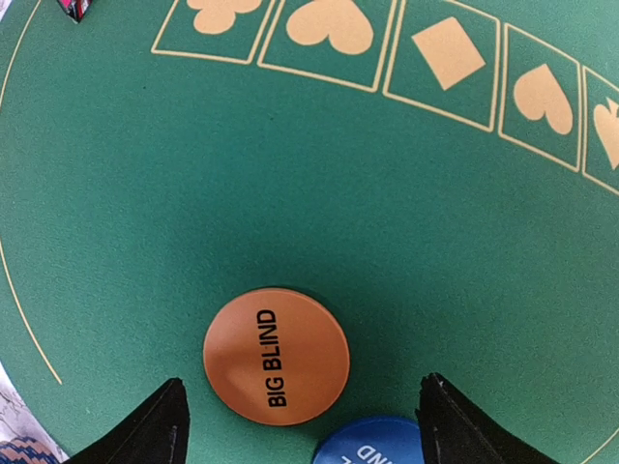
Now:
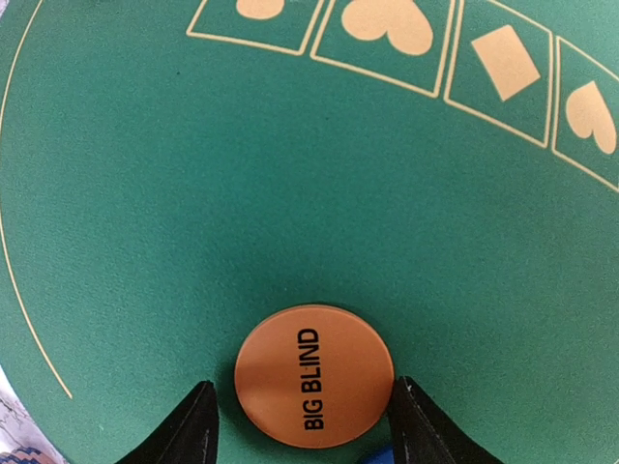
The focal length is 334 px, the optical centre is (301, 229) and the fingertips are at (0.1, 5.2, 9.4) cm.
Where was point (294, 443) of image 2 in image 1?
[260, 420]
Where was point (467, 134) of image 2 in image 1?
[407, 124]
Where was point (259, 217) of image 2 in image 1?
[214, 210]
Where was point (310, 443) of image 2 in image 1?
[276, 420]
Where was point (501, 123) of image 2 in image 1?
[442, 111]
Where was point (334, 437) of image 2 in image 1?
[297, 414]
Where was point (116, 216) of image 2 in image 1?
[95, 215]
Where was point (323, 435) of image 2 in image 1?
[287, 412]
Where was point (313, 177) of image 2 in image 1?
[260, 172]
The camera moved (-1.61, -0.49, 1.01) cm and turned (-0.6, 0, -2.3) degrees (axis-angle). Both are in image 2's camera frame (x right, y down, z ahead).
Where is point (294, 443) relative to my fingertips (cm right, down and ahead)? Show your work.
In image 1: (260, 420)
Lens distortion: too large to triangulate
Estimated depth ~ 8.9 cm
Right of the camera ~ -0.2 cm
Down from the camera ~ 6.7 cm
From the fingertips = (right, down, depth) - fingertips = (-0.2, 6.7, 8.9) - (0.1, 5.2, 9.4) = (-0.3, 1.5, -0.5) cm
If I closed now, would that point be between the fingertips? maybe
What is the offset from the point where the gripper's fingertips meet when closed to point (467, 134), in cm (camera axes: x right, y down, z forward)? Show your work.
In image 1: (407, 124)
Lens distortion: too large to triangulate
Estimated depth ~ 9.5 cm
Right of the camera ~ 5.3 cm
Down from the camera ~ -3.0 cm
From the fingertips = (right, down, depth) - fingertips = (5.3, -3.0, 9.5) - (0.1, 5.2, 9.4) = (5.2, -8.2, 0.1) cm
If I closed now, would that point be between the fingertips? no
